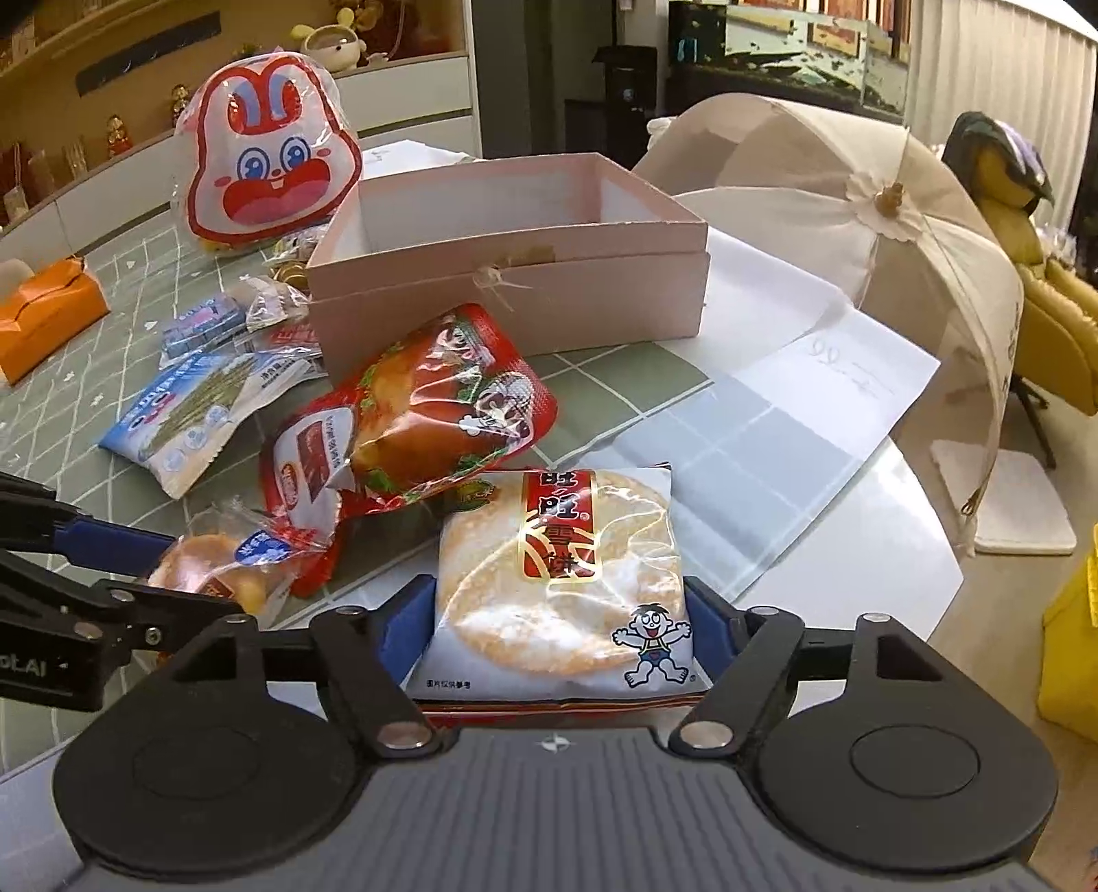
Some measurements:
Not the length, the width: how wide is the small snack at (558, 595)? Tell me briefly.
It's about 64 millimeters across.
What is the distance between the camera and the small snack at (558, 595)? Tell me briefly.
The camera is 127 millimeters from the small snack at (558, 595).
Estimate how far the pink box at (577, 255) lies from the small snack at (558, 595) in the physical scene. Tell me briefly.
Looks like 164 millimeters.
